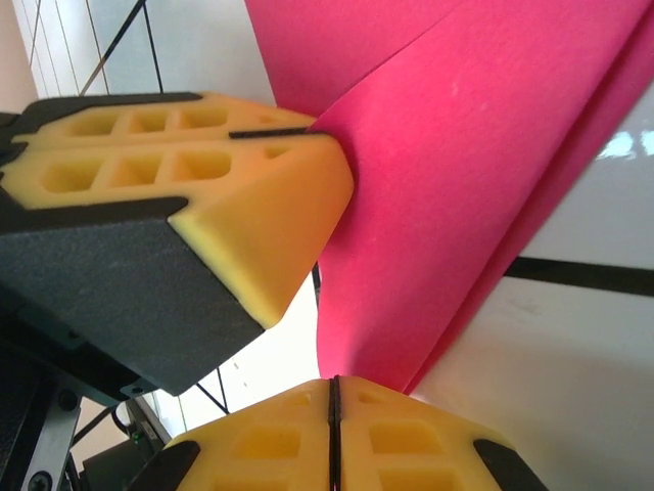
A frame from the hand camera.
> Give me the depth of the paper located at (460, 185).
approx. 7.2 centimeters
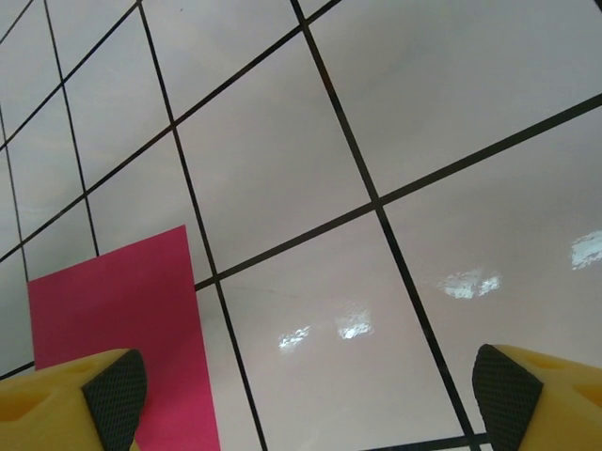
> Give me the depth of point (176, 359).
approx. 22.1 centimeters
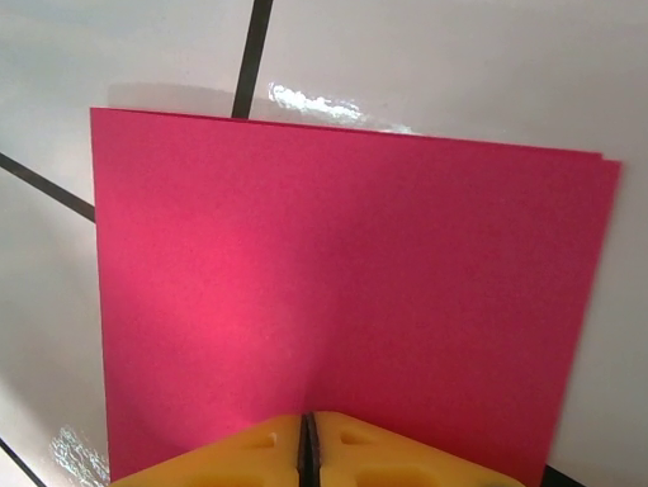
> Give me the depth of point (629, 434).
approx. 6.7 centimeters
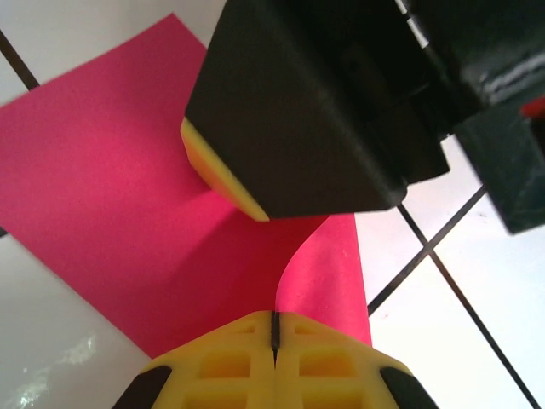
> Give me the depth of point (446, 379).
approx. 14.5 centimeters
